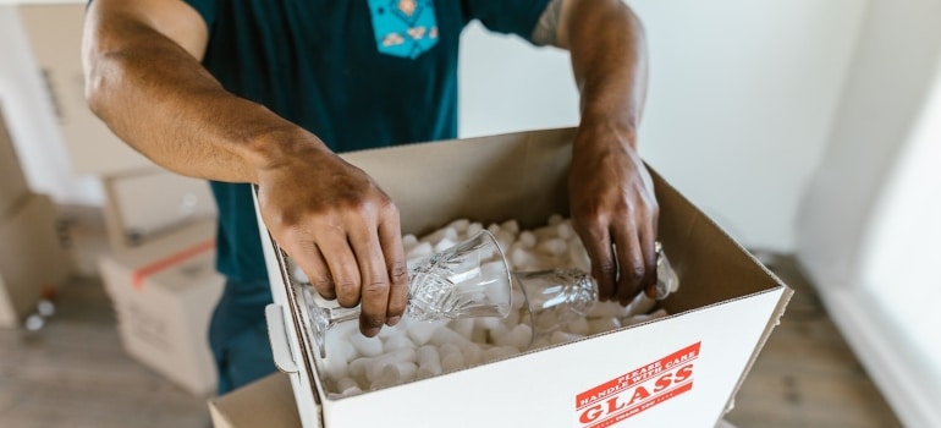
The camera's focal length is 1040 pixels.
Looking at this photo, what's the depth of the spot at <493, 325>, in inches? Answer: 35.8 inches
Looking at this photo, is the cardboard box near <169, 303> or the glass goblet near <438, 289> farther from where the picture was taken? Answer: the cardboard box
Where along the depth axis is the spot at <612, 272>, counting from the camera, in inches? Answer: 36.8 inches
